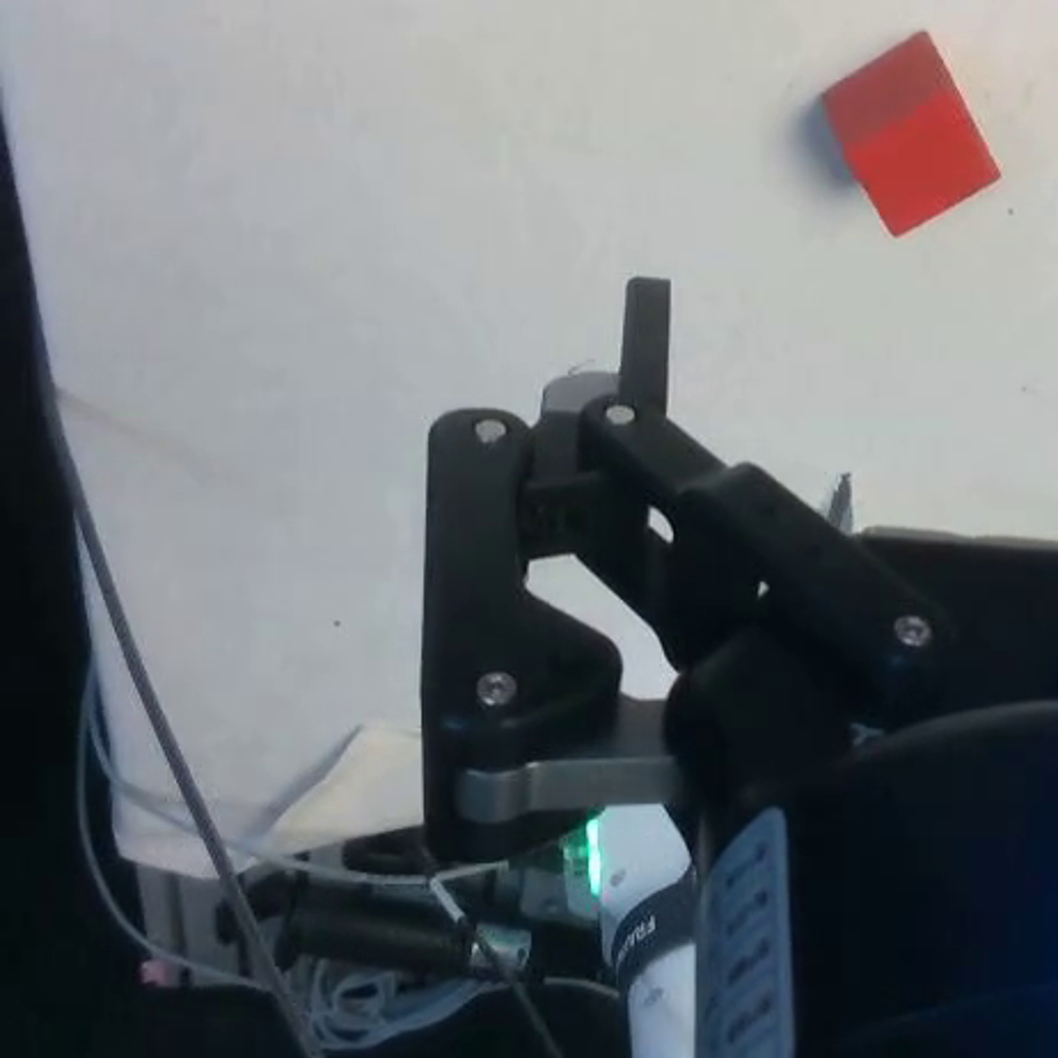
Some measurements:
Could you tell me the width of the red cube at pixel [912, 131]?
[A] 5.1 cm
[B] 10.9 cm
[A] 5.1 cm

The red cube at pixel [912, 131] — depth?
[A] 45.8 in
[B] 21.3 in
[B] 21.3 in

